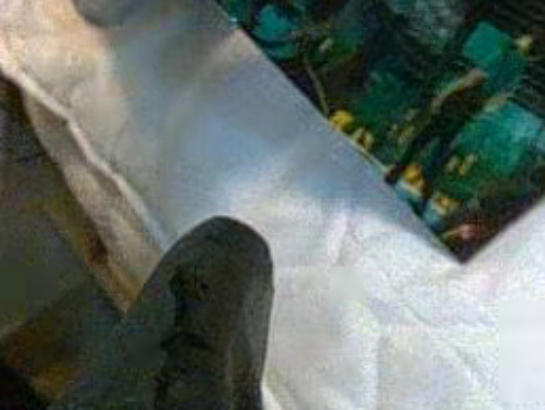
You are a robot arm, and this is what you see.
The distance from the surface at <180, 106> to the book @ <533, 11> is 192 millimetres.
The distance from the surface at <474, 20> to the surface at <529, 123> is 42 millimetres.
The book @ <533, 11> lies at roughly 287 millimetres from the camera.
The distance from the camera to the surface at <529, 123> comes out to 299 millimetres.
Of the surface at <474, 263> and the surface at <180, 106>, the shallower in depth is the surface at <474, 263>.
